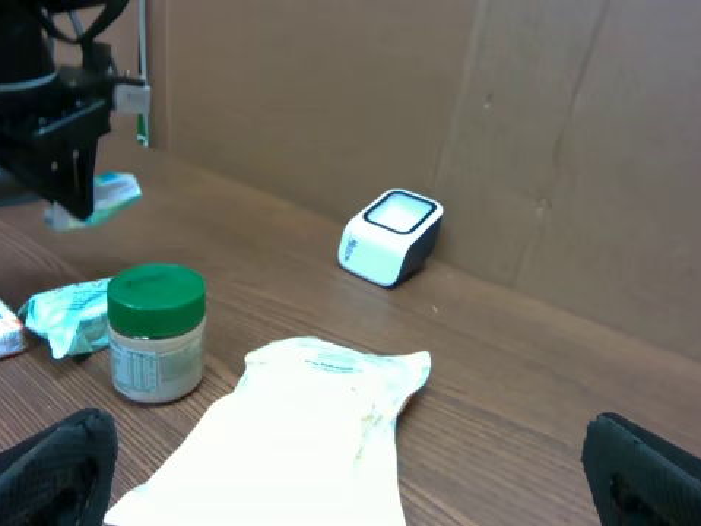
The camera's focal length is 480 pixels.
Q: To place a cup beside the green lid on the side away from the white pouch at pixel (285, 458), should it go right or left of the green lid in the image?
A: Left.
Q: Working up from the photo's lower edge, would the white pouch be met later than the green lid?
A: No.
Q: To guard the green lid against a sideways collision with the white pouch, on which side of the green lid should a bumper go, right or left?
A: Right.
